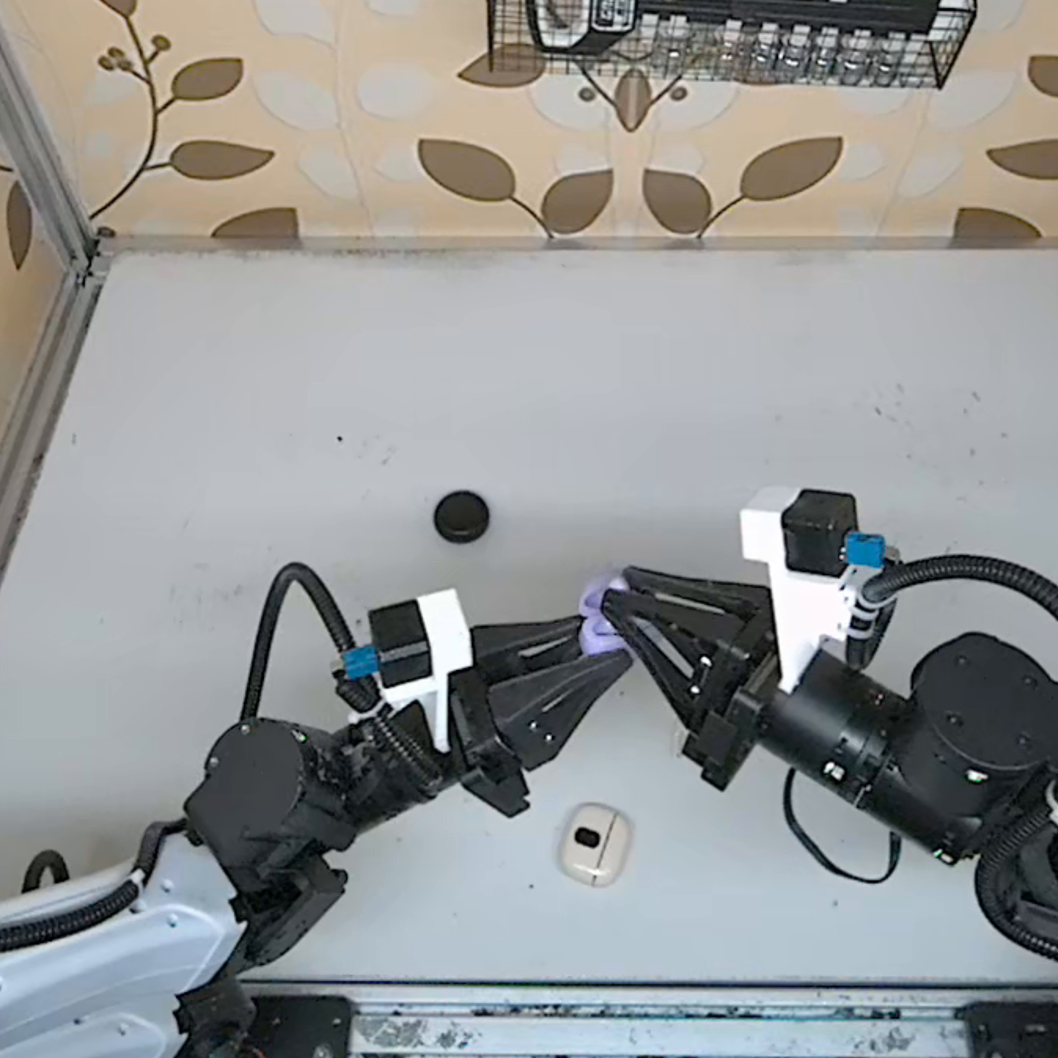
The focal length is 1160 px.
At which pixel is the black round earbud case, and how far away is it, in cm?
(461, 516), 101.0 cm
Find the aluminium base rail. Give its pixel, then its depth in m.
(396, 1055), 0.761 m
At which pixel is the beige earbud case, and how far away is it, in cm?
(595, 846), 81.8 cm
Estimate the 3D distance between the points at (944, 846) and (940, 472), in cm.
57.7
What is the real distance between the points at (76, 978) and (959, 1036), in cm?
57.0
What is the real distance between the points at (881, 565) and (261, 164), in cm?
85.9
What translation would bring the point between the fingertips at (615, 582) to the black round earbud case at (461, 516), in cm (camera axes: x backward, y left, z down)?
-40.1, 11.4, 1.8
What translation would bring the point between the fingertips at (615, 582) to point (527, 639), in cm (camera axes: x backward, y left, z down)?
-2.5, 4.7, 3.6
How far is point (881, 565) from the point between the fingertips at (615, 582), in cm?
15.1
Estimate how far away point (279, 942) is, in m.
0.623
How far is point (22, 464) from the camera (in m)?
1.094
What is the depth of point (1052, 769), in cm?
45.6
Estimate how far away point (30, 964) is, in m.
0.502
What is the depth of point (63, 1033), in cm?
57.0
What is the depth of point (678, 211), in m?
1.238
